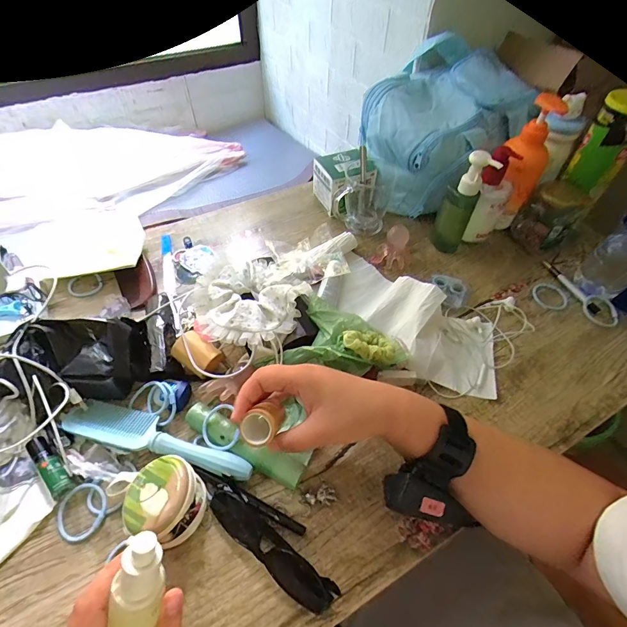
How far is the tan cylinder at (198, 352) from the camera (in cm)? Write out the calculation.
Endpoints: (176, 339), (218, 368)
Physical size ≈ 6.2 cm
Size in the image = √((218 - 176)² + (368 - 339)²) = 51 px
Focal length ≈ 360 px
Depth = focal length × physical size / size in the image = 360 × 6.2 / 51 = 43.8 cm
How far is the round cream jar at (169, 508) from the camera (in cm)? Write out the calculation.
Endpoints: (166, 455), (167, 549)
Physical size ≈ 9.0 cm
Size in the image = √((167 - 166)² + (549 - 455)²) = 94 px
Depth = focal length × physical size / size in the image = 360 × 9.0 / 94 = 34.5 cm
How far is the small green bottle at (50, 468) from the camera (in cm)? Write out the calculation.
Endpoints: (33, 438), (65, 493)
Physical size ≈ 6.7 cm
Size in the image = √((65 - 33)² + (493 - 438)²) = 64 px
Depth = focal length × physical size / size in the image = 360 × 6.7 / 64 = 37.7 cm
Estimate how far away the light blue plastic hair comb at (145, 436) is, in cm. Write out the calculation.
Endpoints: (61, 416), (252, 466)
Physical size ≈ 21.2 cm
Size in the image = √((252 - 61)² + (466 - 416)²) = 197 px
Depth = focal length × physical size / size in the image = 360 × 21.2 / 197 = 38.7 cm
